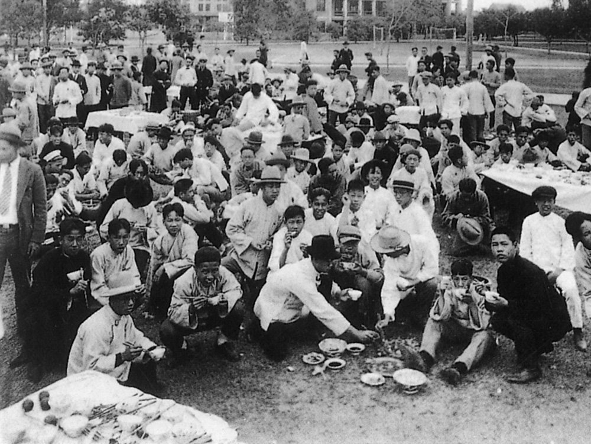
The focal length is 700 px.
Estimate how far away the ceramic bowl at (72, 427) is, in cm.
397.5
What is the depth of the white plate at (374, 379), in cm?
561.3
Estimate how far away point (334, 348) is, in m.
6.13
